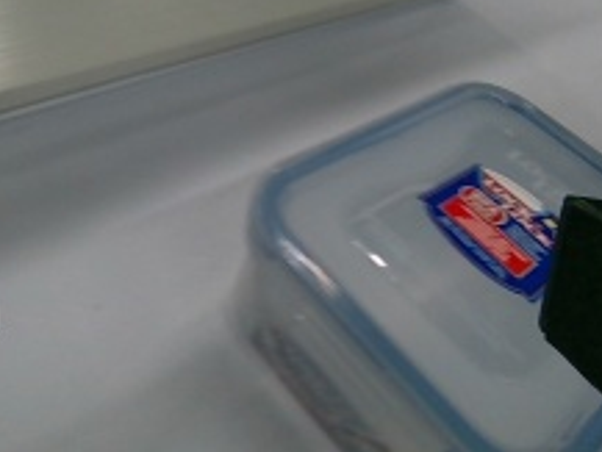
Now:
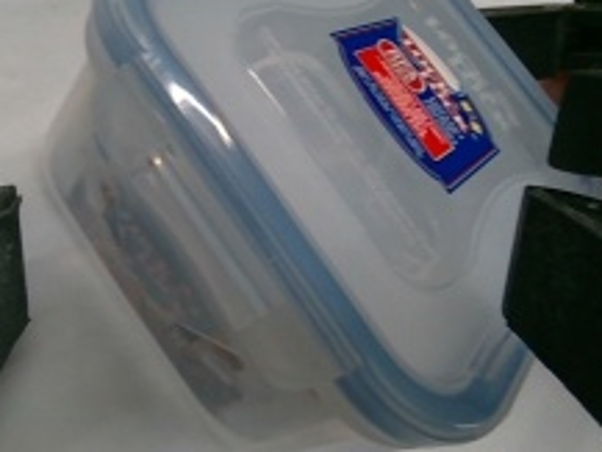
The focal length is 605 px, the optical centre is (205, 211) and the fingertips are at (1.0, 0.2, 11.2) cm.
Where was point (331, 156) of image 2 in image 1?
[422, 292]
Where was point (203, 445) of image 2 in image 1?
out of view
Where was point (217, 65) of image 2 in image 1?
[331, 244]
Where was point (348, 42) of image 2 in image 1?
[433, 200]
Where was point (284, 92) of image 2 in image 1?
[381, 252]
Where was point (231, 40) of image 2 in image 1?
[340, 222]
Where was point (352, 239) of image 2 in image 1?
[444, 352]
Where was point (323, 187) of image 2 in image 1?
[417, 316]
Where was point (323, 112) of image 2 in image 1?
[413, 260]
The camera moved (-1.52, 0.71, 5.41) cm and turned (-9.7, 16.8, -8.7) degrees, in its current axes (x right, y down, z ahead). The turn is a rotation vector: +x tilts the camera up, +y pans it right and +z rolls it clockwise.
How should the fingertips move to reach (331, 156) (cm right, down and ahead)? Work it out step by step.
Match in image 1: (422, 292)
Lens distortion: small
With the camera's turn undone = (422, 292) rotated by (9.7, -16.8, 8.7) degrees = (229, 204)
Shift in x = 229 − 331 = -102 px
Pixels from centre = 229 − 205 = 24 px
Depth = (focal length × move right − pixels from centre × move ahead) / shift = (605 × (-1.52) − 24 × 5.41) / (-102) = (-919.6 − 129.84) / (-102) = -1049.44 / (-102) = 10.3 cm
Right of the camera = (x − centre x) × depth / focal length = (331 − 205) × 10.3 / 605 = 2.1 cm
Down from the camera = (y − centre y) × depth / focal length = (156 − 211) × 10.3 / 605 = -0.9 cm
Offset = (right, down, depth) − fingertips = (2.1, -0.9, 10.3) − (1.0, 0.2, 11.2) = (1.1, -1.1, -0.9) cm
Between the fingers? maybe
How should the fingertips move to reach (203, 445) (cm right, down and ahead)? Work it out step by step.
Match in image 1: out of view, so can't triangulate
Estimated depth ≈ 12.0 cm
Right of the camera = (x − centre x) × depth / focal length = (203 − 205) × 12.0 / 605 = 0.0 cm
Down from the camera = (y − centre y) × depth / focal length = (445 − 211) × 12.0 / 605 = 4.6 cm
Offset = (right, down, depth) − fingertips = (0.0, 4.6, 12.0) − (1.0, 0.2, 11.2) = (-1.0, 4.4, 0.8) cm
Between the fingers? no
